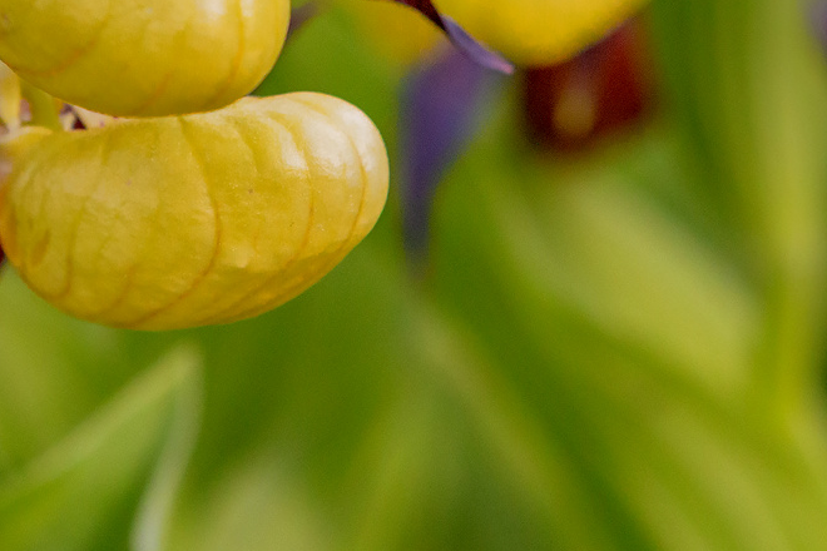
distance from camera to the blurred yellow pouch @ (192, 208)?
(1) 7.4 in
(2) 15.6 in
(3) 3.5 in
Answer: (1)
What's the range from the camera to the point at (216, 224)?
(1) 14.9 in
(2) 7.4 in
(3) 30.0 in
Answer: (2)
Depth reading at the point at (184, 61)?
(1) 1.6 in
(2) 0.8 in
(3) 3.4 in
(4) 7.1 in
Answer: (4)
